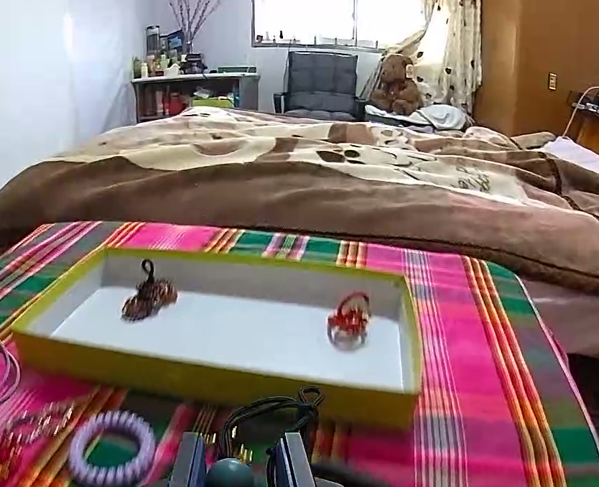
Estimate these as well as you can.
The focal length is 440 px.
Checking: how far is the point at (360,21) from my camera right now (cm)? 279.2 cm.
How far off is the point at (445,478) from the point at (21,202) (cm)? 94.6 cm.
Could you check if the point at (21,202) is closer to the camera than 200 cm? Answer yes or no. Yes.
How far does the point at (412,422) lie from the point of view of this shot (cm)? 25.3 cm.
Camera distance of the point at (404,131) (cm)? 154.2 cm.
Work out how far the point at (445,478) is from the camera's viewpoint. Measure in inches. 8.3 in.
